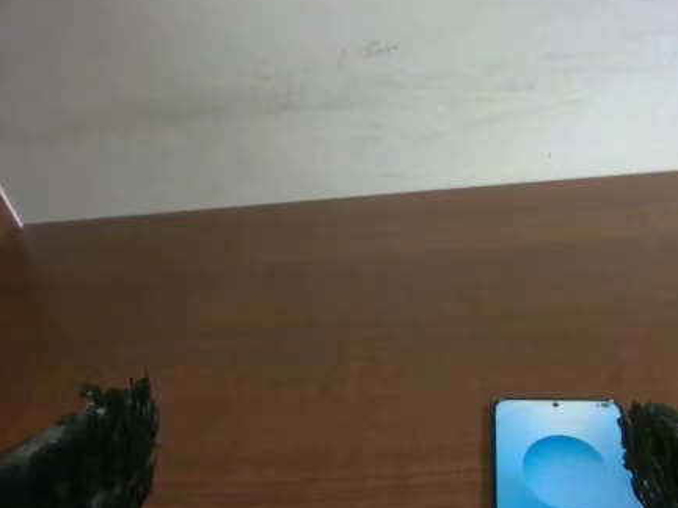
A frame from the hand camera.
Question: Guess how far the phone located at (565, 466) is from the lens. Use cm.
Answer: approx. 26.6 centimeters

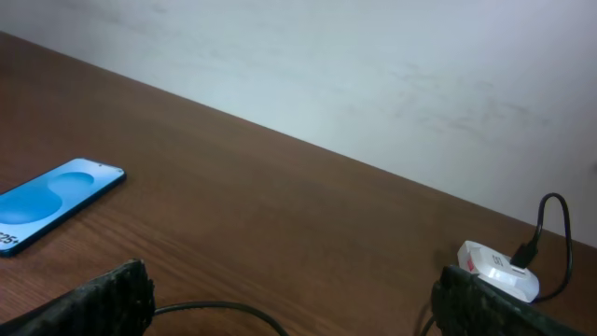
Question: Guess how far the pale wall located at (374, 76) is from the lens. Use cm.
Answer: approx. 56.2 centimeters

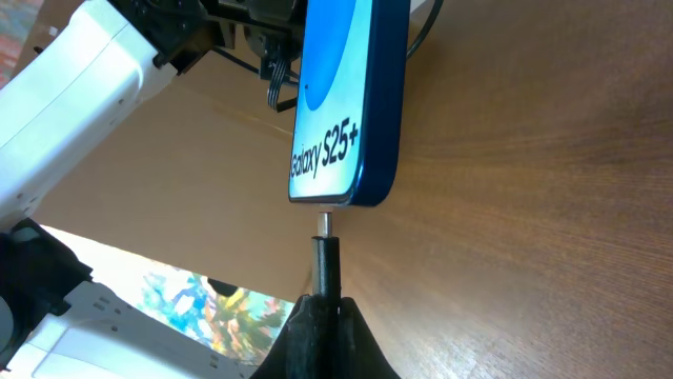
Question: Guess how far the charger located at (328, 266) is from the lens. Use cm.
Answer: approx. 9.3 centimeters

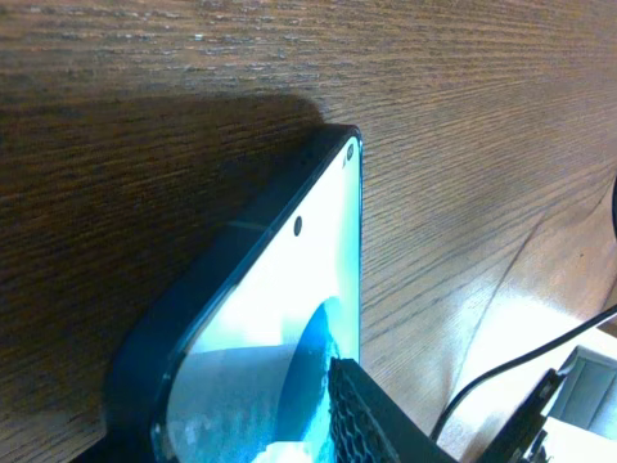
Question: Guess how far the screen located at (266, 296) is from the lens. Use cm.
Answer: approx. 7.9 centimeters

